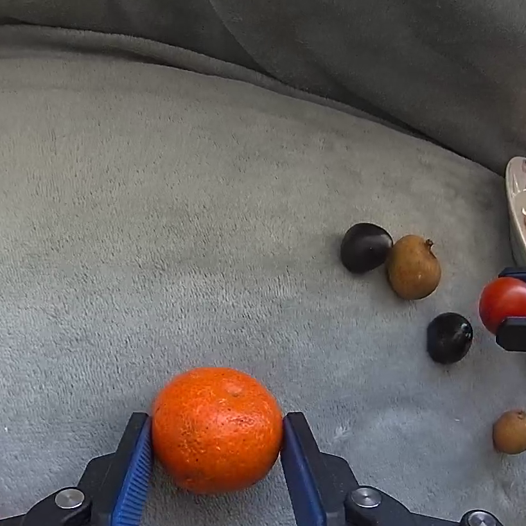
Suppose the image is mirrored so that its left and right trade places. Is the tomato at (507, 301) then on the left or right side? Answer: Left
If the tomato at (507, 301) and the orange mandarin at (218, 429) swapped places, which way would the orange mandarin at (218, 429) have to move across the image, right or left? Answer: Right
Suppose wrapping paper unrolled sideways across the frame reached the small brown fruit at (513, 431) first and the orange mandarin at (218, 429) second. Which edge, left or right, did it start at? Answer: Right
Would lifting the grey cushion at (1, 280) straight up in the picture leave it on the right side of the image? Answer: No
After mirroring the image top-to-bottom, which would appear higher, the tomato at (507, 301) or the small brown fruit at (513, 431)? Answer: The small brown fruit
